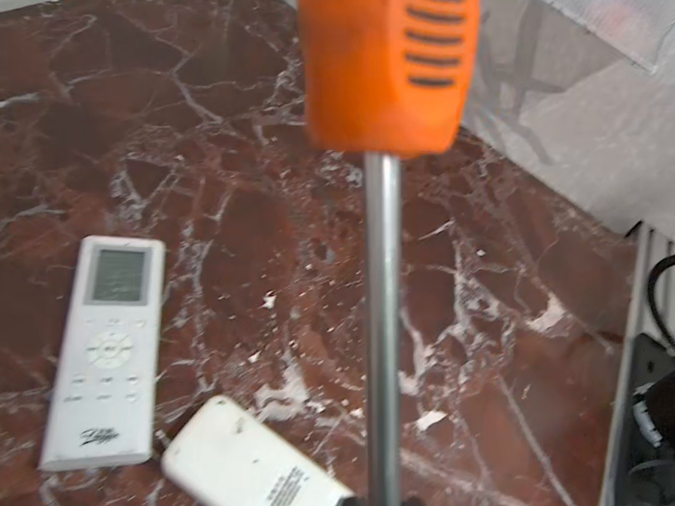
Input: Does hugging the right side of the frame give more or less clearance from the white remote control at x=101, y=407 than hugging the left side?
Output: more
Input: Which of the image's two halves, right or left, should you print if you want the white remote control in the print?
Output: left
